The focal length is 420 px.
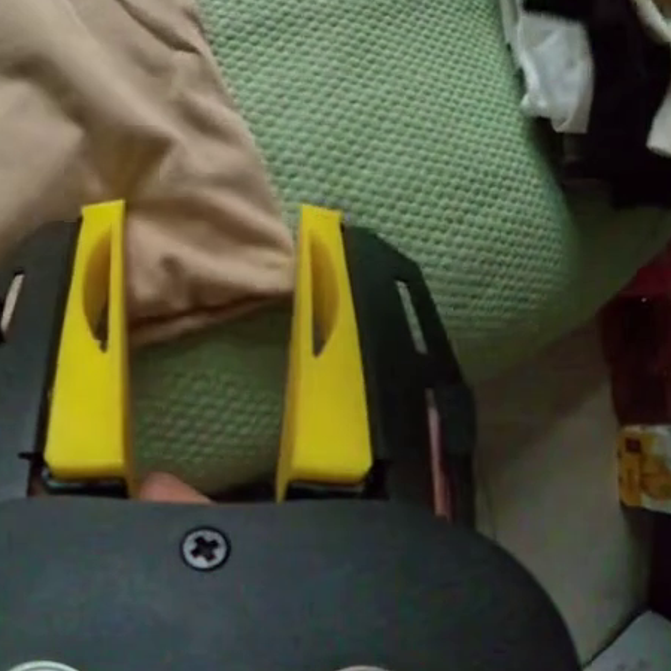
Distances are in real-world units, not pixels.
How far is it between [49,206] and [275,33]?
182 millimetres

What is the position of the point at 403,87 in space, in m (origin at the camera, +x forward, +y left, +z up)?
(0.258, -0.056, 0.165)

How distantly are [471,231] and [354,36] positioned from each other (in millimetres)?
157

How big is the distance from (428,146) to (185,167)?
0.546 feet

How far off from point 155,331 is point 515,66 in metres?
0.35

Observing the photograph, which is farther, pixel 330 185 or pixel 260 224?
pixel 330 185

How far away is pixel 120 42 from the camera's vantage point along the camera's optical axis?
163 millimetres

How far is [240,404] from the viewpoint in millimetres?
227

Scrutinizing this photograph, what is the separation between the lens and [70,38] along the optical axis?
0.497ft

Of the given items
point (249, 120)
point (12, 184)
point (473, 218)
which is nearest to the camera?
point (12, 184)

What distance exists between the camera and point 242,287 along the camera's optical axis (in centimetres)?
18.7

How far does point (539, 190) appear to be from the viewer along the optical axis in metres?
0.30

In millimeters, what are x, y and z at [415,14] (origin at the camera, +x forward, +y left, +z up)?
(265, -79, 239)

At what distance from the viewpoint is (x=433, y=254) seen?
265mm

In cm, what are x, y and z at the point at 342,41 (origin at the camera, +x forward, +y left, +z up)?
(24.0, -1.5, 19.5)

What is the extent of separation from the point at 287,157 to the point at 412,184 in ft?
0.28

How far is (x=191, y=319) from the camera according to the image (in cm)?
19.3

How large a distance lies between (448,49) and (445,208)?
0.440ft

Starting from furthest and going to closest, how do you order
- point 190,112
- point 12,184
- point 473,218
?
1. point 473,218
2. point 190,112
3. point 12,184

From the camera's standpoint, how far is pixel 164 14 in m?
0.17

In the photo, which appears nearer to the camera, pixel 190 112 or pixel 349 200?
pixel 190 112

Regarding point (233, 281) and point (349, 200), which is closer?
point (233, 281)

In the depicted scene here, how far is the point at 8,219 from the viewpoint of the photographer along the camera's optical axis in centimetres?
14.4
